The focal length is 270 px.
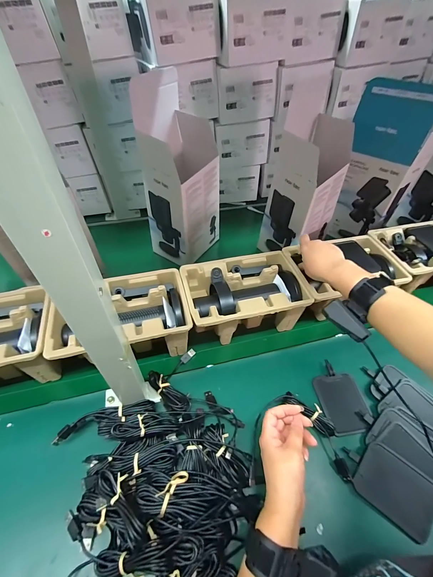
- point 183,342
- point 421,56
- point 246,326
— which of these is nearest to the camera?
point 183,342

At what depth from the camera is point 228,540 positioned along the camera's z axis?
1.101ft

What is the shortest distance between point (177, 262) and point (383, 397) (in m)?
0.50

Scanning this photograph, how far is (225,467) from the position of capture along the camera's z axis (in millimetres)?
371

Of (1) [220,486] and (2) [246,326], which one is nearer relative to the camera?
(1) [220,486]

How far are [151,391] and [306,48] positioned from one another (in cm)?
82.1

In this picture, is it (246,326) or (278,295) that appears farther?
(246,326)

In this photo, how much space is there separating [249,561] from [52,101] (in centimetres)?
85.1

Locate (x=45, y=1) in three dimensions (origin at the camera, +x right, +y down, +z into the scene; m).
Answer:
(-0.307, -0.513, 0.475)

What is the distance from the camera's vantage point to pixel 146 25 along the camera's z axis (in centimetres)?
51.8

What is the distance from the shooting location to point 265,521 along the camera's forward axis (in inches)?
11.74

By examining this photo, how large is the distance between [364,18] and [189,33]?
39.9 cm

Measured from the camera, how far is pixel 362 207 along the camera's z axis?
26.34 inches

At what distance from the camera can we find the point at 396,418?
0.42 meters

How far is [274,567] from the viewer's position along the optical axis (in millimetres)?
272

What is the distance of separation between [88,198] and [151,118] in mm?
332

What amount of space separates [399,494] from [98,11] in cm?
97.1

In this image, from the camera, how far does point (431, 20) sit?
657mm

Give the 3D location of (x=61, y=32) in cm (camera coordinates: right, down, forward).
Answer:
(-29.3, -48.2, 50.1)

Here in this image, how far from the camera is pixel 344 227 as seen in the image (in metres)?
0.73

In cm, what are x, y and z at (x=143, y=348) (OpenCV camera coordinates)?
(-13.9, 11.4, 50.7)

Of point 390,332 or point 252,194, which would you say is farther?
point 252,194

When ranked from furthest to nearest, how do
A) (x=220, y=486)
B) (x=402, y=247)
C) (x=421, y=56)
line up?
(x=421, y=56) → (x=402, y=247) → (x=220, y=486)
